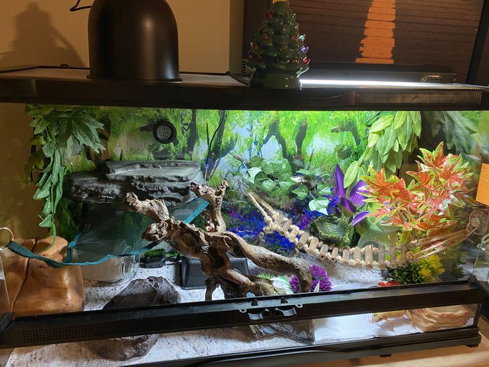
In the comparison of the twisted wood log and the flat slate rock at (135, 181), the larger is the twisted wood log.
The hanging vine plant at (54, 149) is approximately 141 mm in width.
